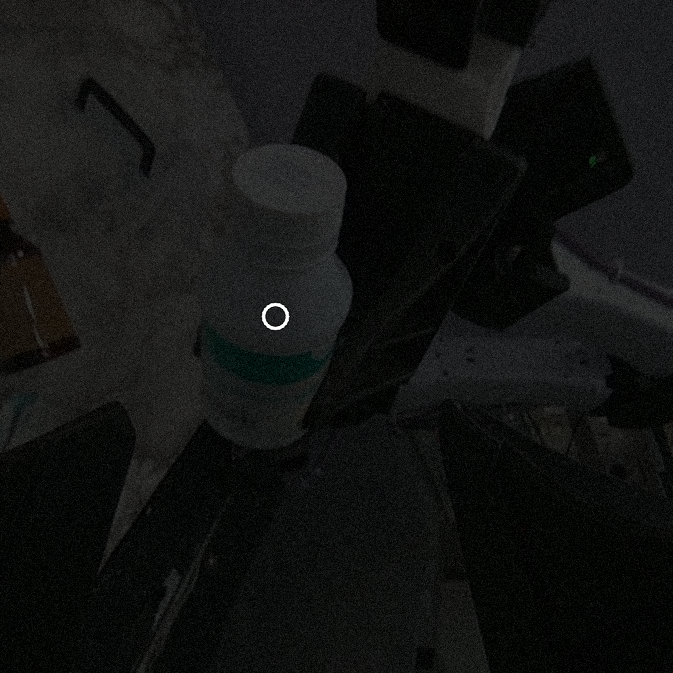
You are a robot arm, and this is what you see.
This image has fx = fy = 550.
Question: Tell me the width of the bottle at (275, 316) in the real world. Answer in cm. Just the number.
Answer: 4.2

